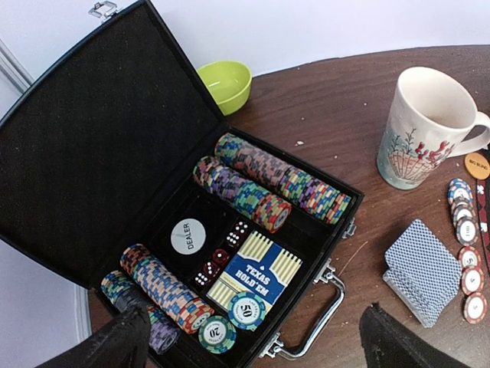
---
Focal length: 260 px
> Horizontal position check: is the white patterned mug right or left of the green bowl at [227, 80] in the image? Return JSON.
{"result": "right"}
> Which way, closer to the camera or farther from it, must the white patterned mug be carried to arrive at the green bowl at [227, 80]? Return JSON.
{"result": "farther"}
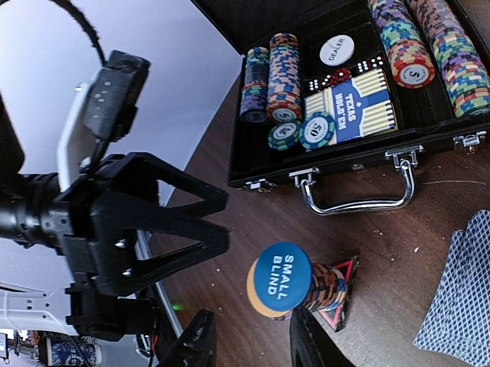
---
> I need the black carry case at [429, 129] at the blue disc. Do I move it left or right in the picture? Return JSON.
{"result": "left"}
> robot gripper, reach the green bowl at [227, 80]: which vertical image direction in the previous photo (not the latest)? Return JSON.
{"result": "up"}
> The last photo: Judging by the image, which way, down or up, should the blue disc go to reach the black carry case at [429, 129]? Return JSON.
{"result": "up"}
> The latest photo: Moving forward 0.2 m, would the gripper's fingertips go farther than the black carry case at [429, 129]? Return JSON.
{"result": true}
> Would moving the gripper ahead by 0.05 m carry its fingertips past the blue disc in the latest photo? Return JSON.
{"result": false}
